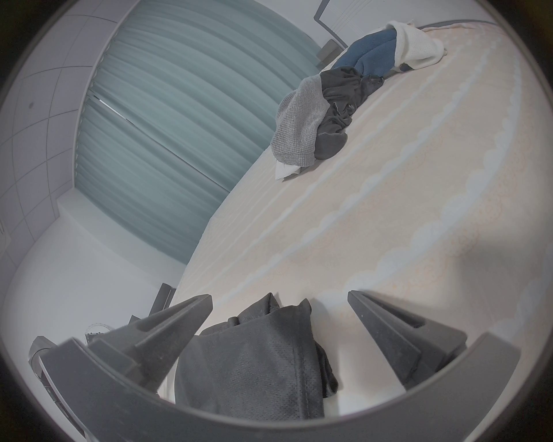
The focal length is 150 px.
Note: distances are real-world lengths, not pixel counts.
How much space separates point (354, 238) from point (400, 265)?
0.04m

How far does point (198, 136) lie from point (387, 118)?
156.7 centimetres

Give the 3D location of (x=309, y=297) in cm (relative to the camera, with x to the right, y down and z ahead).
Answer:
(2.9, 6.7, 12.1)

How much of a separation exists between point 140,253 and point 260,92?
2622mm

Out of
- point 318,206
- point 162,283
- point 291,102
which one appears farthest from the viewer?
point 162,283

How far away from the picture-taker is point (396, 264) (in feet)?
0.26

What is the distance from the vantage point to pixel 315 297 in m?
0.12

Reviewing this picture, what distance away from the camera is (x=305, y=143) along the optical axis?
0.21 m

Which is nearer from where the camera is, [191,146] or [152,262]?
[191,146]

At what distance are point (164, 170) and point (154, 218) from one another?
0.75 m

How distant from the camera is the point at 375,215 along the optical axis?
0.11 metres

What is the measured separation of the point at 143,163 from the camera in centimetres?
128.6

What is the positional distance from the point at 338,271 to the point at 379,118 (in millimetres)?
230

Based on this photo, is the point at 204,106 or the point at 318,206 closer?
the point at 318,206

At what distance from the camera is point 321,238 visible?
149 millimetres

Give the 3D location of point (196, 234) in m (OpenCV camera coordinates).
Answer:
(-1.085, 0.183, 1.893)

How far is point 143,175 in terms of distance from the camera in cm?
136.8

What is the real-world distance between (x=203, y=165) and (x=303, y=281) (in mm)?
1611

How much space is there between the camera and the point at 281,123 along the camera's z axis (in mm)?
221

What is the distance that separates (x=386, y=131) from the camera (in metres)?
0.15

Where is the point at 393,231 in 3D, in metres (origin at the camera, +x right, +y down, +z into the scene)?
(0.087, 0.008, 0.093)

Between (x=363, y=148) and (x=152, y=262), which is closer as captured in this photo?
(x=363, y=148)

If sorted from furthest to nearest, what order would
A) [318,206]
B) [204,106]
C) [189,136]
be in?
[189,136], [204,106], [318,206]
